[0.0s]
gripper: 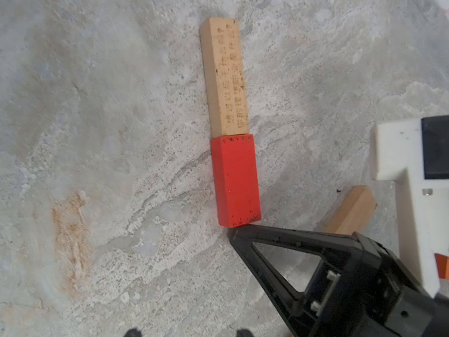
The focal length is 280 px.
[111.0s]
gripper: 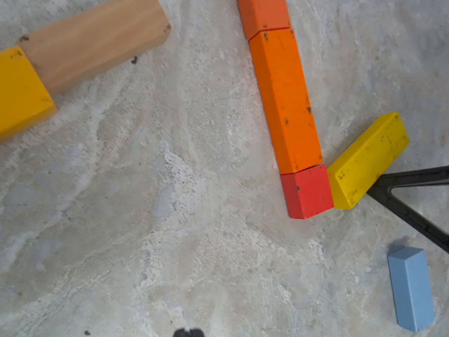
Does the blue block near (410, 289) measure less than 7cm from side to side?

Yes

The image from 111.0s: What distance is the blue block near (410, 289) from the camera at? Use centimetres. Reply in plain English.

It's roughly 23.0cm from the lens.

